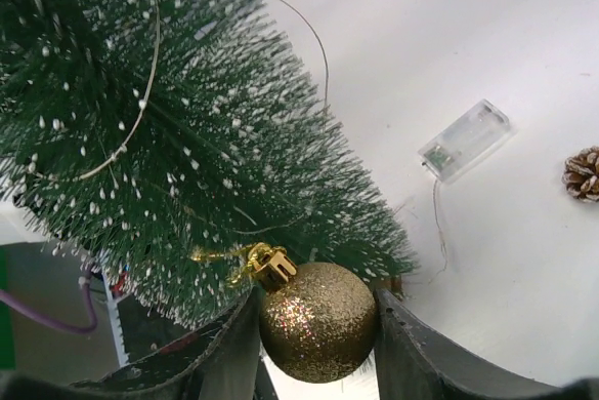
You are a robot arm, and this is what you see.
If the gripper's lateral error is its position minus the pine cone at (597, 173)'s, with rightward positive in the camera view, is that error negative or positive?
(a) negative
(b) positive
(a)
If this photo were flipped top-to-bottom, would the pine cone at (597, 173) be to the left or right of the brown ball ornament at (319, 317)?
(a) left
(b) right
(b)
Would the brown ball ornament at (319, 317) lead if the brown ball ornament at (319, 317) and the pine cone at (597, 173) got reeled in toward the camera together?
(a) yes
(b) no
(a)
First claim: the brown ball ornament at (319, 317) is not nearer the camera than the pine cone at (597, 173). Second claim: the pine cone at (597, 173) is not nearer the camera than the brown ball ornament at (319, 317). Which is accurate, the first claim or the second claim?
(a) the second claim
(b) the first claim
(a)
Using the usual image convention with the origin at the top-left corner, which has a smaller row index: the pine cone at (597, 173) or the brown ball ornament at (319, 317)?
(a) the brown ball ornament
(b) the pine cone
(b)
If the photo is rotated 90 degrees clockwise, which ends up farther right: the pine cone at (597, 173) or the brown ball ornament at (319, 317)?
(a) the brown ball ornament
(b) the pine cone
(b)
